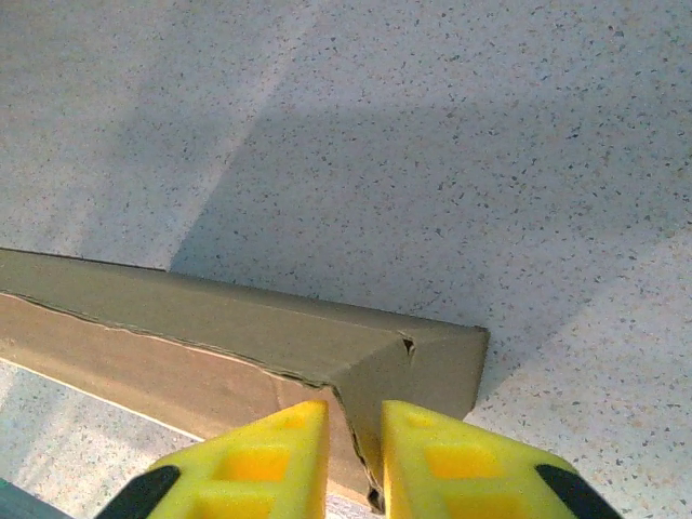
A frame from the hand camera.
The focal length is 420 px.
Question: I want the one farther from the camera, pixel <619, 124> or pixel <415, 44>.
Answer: Pixel <415, 44>

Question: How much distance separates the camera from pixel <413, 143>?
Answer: Approx. 0.307 meters

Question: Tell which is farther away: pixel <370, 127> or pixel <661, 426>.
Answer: Pixel <370, 127>

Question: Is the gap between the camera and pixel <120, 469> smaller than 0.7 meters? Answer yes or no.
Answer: Yes

